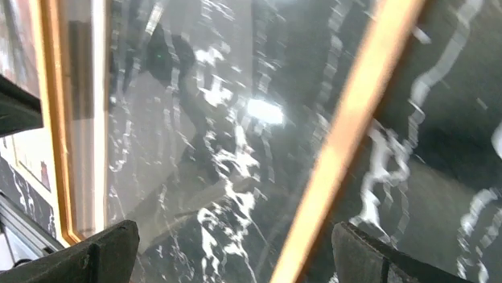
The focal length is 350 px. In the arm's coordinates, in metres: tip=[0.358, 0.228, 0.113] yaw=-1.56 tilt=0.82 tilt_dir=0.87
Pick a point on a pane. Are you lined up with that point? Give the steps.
Pane: pixel (230, 60)
Going straight down, the gripper lands at: (319, 180)
Offset right in the image ≈ -0.079 m
Offset up in the image ≈ 0.065 m
Image right, in the arm's axes = (cos(yaw), sin(yaw)) = (cos(-1.56), sin(-1.56)) = (0.011, -1.000)
Image up, in the arm's axes = (-sin(yaw), cos(yaw)) = (1.000, 0.011)
Move = offset right · image right + offset up · image up = -0.079 · (0.011, -1.000) + 0.065 · (1.000, 0.011) = (0.064, 0.080) m
Target = tip + move = (0.358, 0.228) + (0.064, 0.080) = (0.422, 0.308) m
Length of the move = √(0.064² + 0.080²) = 0.102 m
Lined up (within 0.02 m)? 0.102 ≥ 0.02, so no
